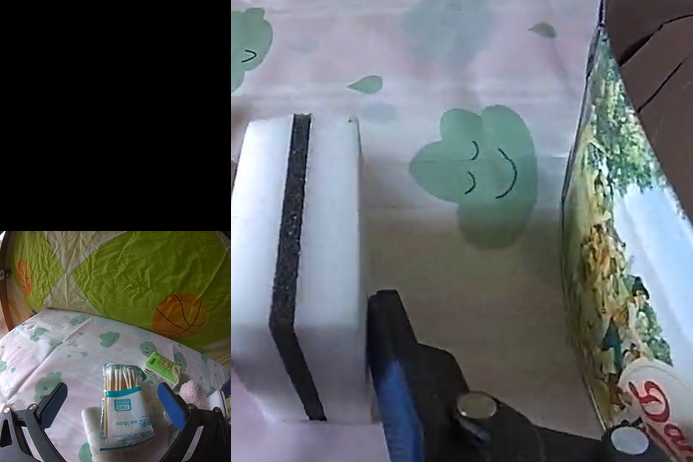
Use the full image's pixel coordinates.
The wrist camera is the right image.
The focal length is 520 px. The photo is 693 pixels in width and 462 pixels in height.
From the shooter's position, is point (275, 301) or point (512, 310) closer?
point (275, 301)

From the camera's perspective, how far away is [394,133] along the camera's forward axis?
0.186 metres

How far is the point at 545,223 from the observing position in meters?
0.168

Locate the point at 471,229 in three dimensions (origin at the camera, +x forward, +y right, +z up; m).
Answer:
(0.164, 0.003, 0.000)

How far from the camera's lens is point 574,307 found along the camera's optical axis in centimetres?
14.5

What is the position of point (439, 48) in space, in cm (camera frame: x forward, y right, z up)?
(21.9, -0.7, 7.9)

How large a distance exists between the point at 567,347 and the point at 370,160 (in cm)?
9.1

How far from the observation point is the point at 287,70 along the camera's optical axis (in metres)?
0.206

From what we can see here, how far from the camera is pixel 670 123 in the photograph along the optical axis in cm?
19.1

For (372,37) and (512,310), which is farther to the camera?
(372,37)

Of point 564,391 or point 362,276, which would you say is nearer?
point 362,276

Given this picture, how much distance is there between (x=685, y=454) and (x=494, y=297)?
0.241 ft

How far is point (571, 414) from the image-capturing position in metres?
0.133

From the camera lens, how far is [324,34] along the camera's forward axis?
222 millimetres

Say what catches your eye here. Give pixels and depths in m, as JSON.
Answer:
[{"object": "tin", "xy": [612, 266], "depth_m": 0.116}, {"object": "sponge", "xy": [296, 250], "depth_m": 0.090}]

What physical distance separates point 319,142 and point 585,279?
76 millimetres

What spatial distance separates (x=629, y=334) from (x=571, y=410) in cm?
3.4

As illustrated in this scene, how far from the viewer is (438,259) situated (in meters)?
0.157
